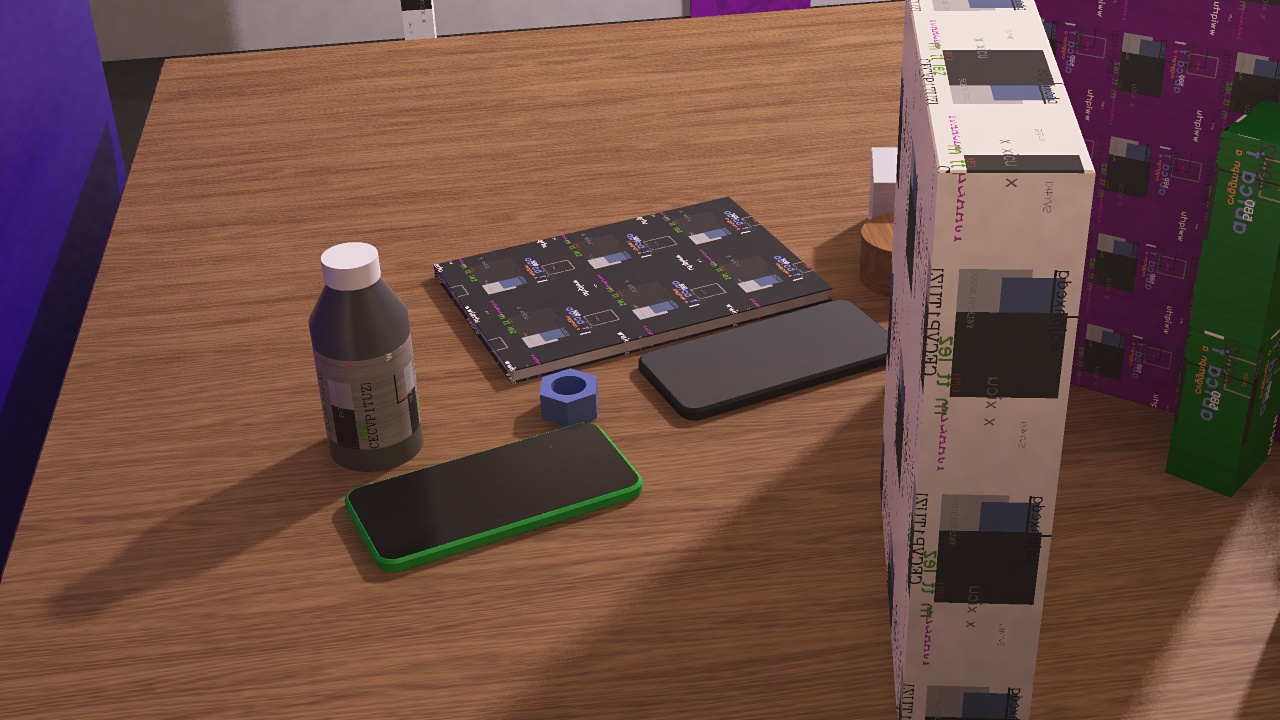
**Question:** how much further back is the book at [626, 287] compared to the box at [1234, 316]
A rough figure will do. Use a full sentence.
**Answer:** Compared with the box at [1234, 316], the book at [626, 287] is farther from the lens by 243 millimetres.

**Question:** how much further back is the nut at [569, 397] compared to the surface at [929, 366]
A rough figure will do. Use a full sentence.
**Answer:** Compared with the surface at [929, 366], the nut at [569, 397] is farther from the lens by 325 millimetres.

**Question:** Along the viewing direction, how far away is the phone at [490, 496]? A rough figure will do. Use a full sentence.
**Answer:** The range from the camera to the phone at [490, 496] is 880 millimetres.

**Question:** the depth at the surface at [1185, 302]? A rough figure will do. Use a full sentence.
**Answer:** From the lens, the surface at [1185, 302] is about 903 millimetres away.

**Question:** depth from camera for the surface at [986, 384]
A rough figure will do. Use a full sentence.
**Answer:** Along the camera's viewing axis, the surface at [986, 384] is 621 millimetres out.

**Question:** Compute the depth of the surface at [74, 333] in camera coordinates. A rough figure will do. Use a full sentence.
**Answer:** In camera coordinates, the surface at [74, 333] has a depth of 1280 millimetres.

